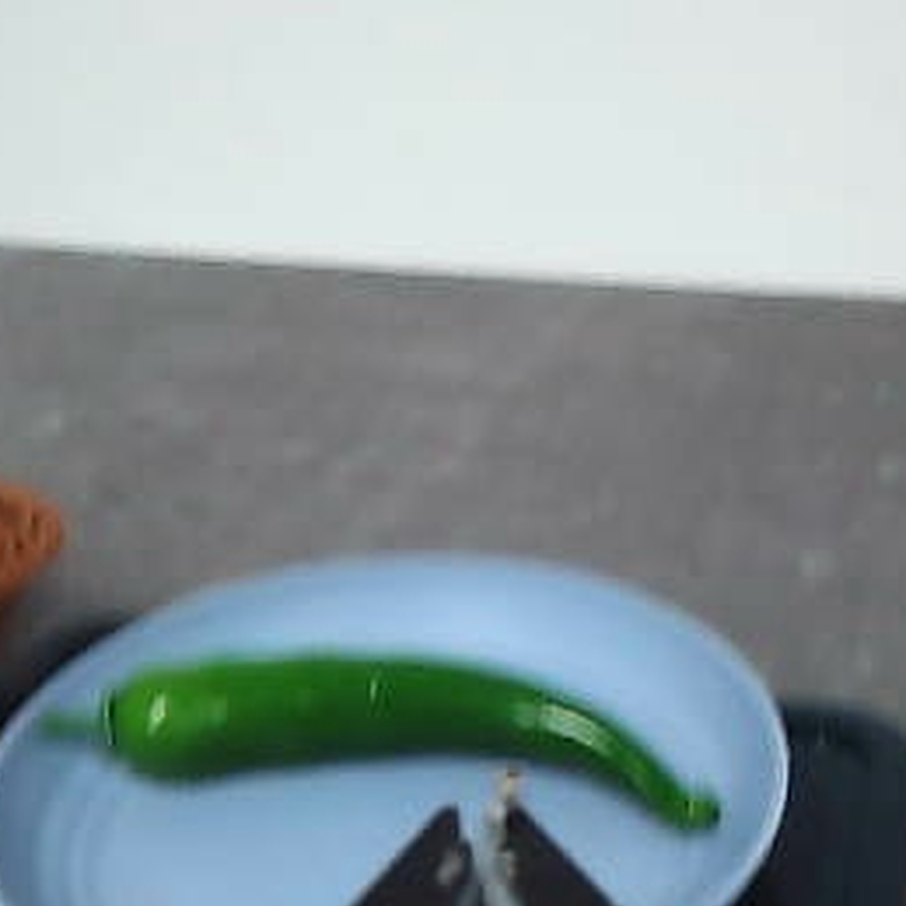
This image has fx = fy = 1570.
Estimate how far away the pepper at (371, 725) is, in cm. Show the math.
Actual size ≈ 14.4 cm
Endpoints: (102, 700), (652, 752)
Apparent size = √((652 − 102)² + (752 − 700)²) = 552 px
Depth = focal length × actual size / apparent size = 1570 × 14.4 / 552 = 41.0 cm
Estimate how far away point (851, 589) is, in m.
0.507
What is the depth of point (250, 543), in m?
0.558
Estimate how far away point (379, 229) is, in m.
0.809
